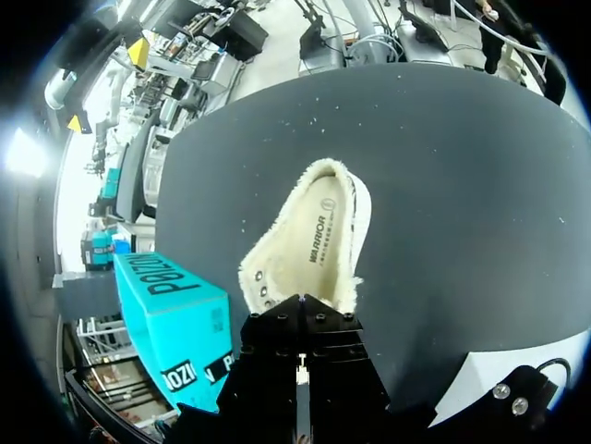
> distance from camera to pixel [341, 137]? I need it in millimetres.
It's roughly 222 mm from the lens.
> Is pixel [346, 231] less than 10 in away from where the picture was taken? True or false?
true
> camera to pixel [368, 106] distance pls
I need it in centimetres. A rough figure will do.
Approximately 20 cm.
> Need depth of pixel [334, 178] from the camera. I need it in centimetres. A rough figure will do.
About 19 cm from the camera.
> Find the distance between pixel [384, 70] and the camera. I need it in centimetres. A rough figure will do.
About 19 cm from the camera.
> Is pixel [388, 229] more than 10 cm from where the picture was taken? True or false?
true
